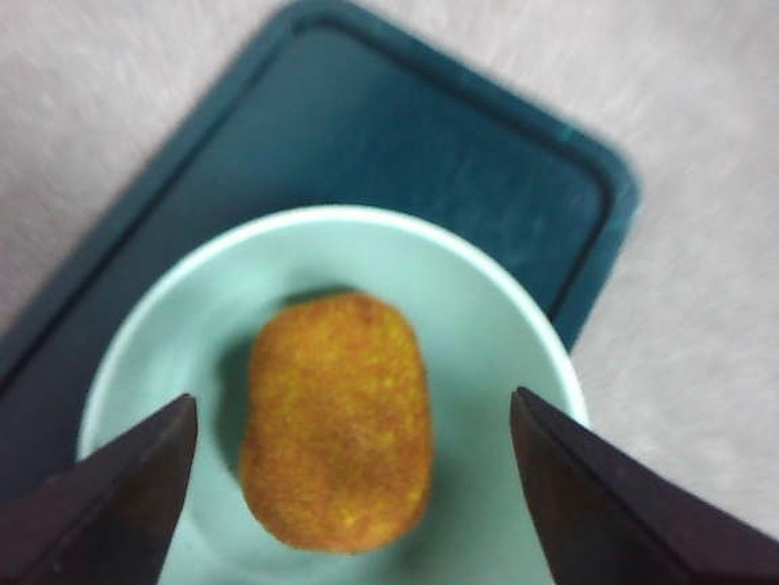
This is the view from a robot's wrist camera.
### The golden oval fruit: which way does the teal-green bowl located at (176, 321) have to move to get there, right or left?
Right.

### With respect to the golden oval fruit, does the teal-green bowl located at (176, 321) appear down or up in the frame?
Up.

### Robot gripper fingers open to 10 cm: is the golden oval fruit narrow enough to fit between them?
Yes.

